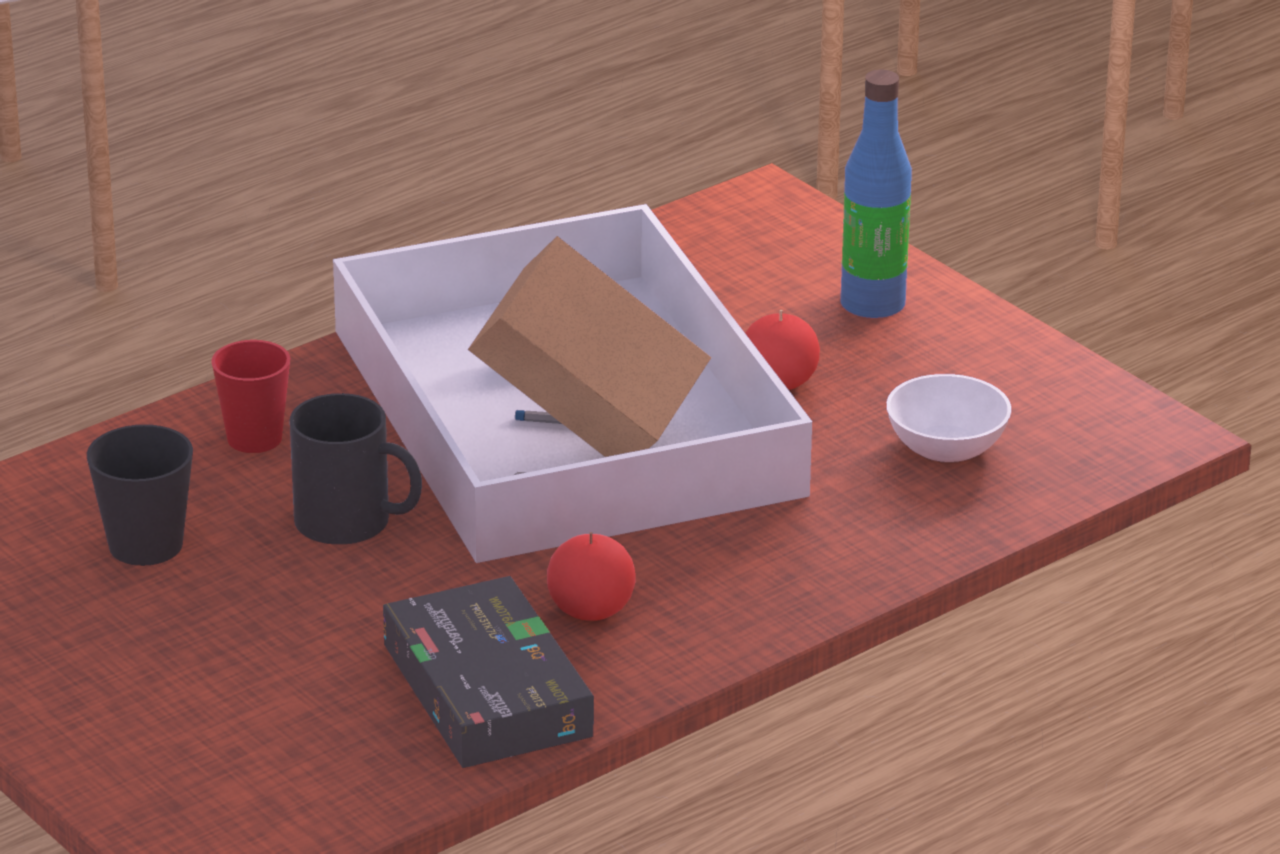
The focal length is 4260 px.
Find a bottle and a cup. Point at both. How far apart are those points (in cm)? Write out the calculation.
Bottle: pixel (876, 207), depth: about 382.9 cm
Cup: pixel (252, 393), depth: about 364.6 cm
Difference across the image: about 57.0 cm
Depth difference = 382.9 - 364.6 = 18.3 cm
Distance = sqrt(difference across the image^2 + depth difference^2) = sqrt(57.0^2 + 18.3^2) = 59.9 cm
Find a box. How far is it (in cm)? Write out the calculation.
Pixel: (488, 671)
Opposite edges: (426, 709), (548, 632)
Span in the image = sqrt((548 - 426)^2 + (709 - 632)^2) = 144 px
Physical span: about 11.9 cm
Depth = focal length * physical span / span in the image = 4260 * 11.9 / 144 = 352.0 cm
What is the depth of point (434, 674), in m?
3.340
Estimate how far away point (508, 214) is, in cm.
559.9
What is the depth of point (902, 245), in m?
3.862
